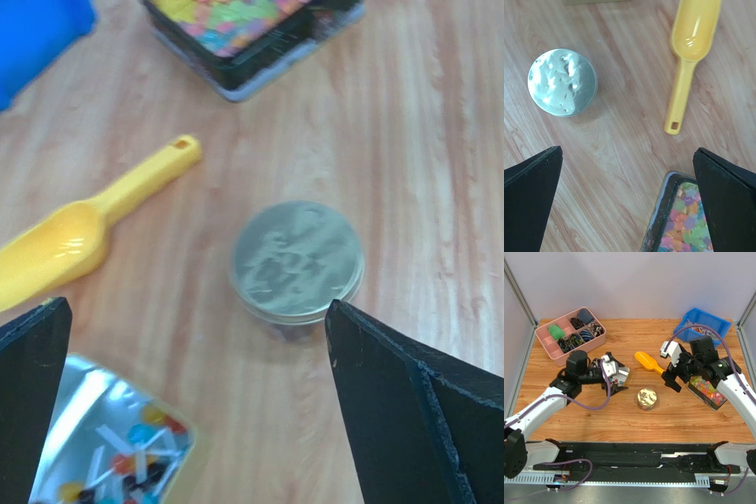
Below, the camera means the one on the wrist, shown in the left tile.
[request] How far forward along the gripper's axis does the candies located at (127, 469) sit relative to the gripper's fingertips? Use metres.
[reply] 0.006
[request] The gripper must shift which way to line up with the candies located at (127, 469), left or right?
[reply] left
